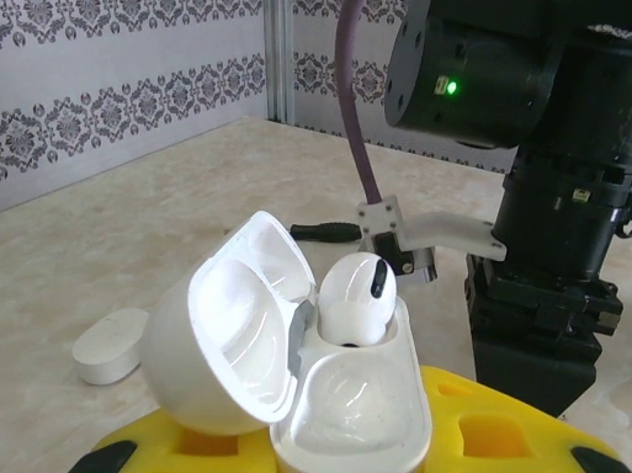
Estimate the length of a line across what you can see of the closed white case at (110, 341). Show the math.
Actual span ≈ 4.6 cm
Endpoints: (96, 321), (133, 371)
Apparent span = √((133 - 96)² + (371 - 321)²) = 62 px
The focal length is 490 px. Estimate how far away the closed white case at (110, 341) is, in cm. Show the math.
Distance from the camera = focal length × actual span / apparent span = 490 × 4.6 / 62 = 36.4 cm
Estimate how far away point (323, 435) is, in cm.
6.3
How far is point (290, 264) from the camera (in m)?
0.101
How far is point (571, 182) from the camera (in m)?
0.223
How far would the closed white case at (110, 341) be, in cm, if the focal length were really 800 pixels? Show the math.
Distance from the camera = focal length × actual span / apparent span = 800 × 4.6 / 62 = 59.4 cm
